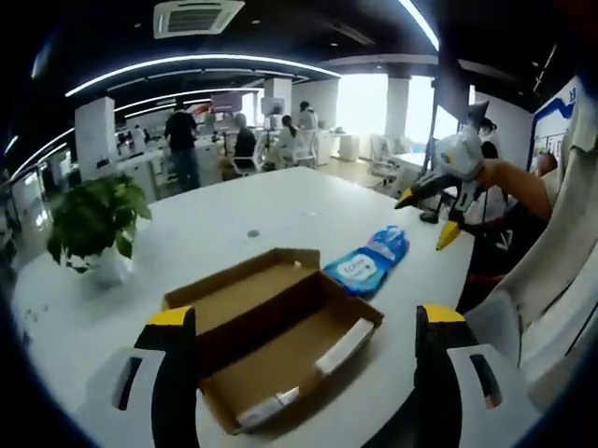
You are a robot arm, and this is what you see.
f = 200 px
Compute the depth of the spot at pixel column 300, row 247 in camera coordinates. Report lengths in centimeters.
Close to 57.0cm.

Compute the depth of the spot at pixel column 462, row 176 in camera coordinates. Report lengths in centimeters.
Close to 23.7cm.

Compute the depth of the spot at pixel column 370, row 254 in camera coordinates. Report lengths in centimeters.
Close to 50.0cm.

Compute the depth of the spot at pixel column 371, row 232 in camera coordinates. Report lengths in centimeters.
Close to 65.2cm.

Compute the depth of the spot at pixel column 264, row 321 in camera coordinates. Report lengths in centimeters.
Close to 30.9cm.

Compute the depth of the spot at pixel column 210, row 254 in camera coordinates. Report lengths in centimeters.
Close to 51.7cm.

